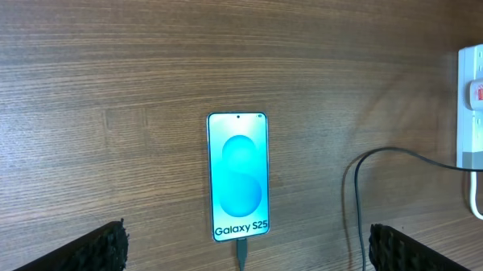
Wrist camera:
[INFO] the phone at (237,133) forward distance from tips along the gripper's axis: 201 mm
[INFO] the phone at (237,133) lateral side vs the fingertips: left
